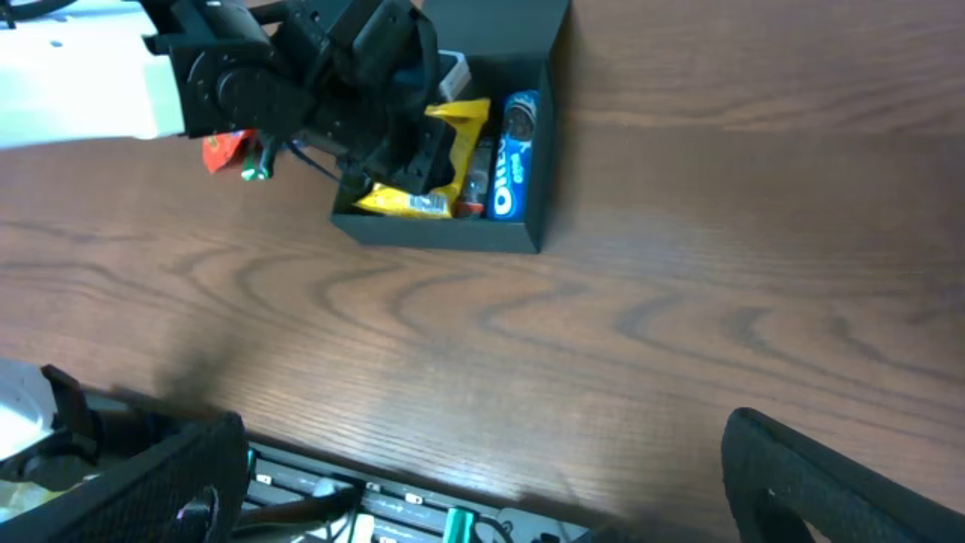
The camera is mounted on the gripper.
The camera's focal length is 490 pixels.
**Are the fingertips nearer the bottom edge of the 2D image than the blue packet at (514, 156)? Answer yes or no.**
Yes

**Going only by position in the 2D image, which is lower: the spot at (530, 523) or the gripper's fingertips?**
The spot at (530, 523)

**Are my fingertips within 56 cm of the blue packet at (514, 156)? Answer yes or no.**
Yes

